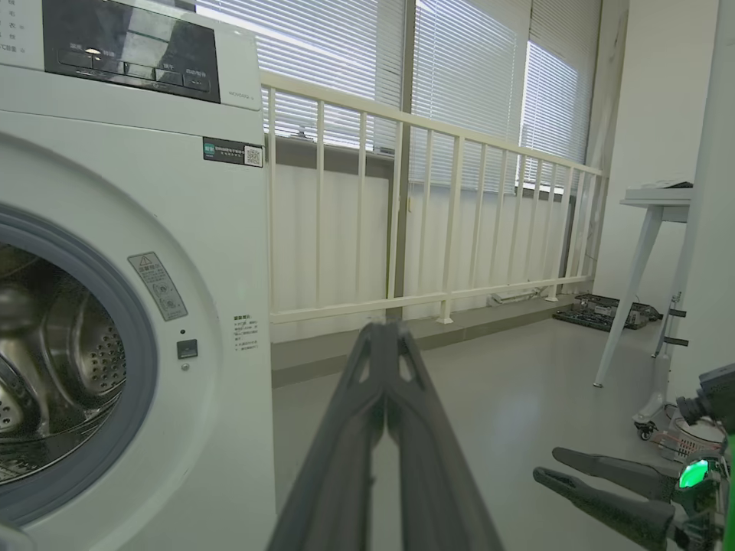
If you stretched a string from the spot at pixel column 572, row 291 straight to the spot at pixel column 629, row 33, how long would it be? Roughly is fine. 1656 millimeters.
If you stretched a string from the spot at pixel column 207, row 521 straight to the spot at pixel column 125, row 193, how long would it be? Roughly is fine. 412 millimeters.
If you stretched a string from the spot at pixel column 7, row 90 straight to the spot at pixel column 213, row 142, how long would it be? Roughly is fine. 173 millimeters.
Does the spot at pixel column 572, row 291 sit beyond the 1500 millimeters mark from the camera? Yes.
